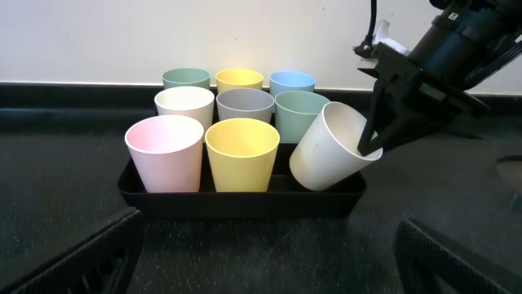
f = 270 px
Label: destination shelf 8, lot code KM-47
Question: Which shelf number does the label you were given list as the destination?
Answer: The label lists shelf 8 as the destination.

Question: what is distance between the white tapered plastic cup at (326, 151) and the upright pale pink plastic cup at (164, 155)
Answer: That's roughly 0.148 m.

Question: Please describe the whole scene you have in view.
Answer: Nine pastel-coloured cups are arranged in rows in a shallow black tray on a dark speckled surface, with a pale wall behind. A black robotic gripper reaching in from the upper right is at the rim of a tilted white cup in the front row. Two dark gripper fingers show at the lower corners of the view.

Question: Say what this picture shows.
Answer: It shows a black robotic gripper handling one of several pastel cups in a black tray on a dark countertop.

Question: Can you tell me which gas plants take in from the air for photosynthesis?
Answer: Carbon dioxide

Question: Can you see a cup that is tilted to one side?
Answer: Yes, one cup is leaning to one side.

Question: How wide does the upright pale pink plastic cup at (164, 155) measure?
Answer: Around 0.066 m across.

Question: Range to the white tapered plastic cup at (326, 151)?
Answer: It's about 0.246 m away.

Question: Which of these two is further from the camera: the upright pale pink plastic cup at (164, 155), the shallow black rectangular plastic tray at (245, 202)?
Answer: The shallow black rectangular plastic tray, it's more distant.

